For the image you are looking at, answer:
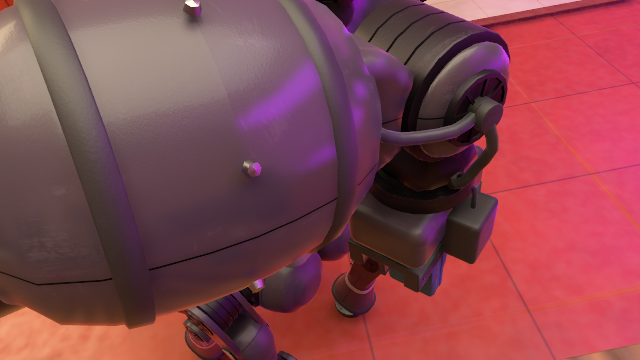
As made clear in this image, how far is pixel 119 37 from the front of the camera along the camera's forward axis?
131 mm

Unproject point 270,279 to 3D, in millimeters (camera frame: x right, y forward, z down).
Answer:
(-91, 867, 184)

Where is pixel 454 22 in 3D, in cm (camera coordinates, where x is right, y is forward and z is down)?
(6.4, 22.2, -7.4)

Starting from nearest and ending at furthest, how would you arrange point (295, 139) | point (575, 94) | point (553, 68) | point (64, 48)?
point (64, 48) → point (295, 139) → point (575, 94) → point (553, 68)

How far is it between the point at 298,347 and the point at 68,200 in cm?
130.8

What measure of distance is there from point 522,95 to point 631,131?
440 mm

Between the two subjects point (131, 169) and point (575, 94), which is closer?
point (131, 169)

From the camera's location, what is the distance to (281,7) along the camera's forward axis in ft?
0.52

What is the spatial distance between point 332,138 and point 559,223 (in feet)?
5.25

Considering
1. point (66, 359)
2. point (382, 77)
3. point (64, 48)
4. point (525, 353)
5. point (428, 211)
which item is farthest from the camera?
point (66, 359)

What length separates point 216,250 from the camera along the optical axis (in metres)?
0.14

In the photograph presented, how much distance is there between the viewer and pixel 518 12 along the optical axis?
2.55 metres

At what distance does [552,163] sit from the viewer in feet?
5.72

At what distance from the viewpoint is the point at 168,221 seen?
132mm

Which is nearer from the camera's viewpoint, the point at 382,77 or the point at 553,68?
the point at 382,77

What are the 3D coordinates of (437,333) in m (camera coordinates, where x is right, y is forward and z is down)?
(0.331, 1.322, 0.432)

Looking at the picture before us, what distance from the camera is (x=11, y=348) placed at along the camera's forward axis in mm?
1449

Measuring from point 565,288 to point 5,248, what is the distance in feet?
4.97

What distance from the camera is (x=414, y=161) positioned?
0.26 meters

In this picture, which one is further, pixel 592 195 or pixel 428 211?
pixel 592 195

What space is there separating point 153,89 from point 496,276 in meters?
1.46

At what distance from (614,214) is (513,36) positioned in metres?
1.23

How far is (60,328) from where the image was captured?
1.48 metres
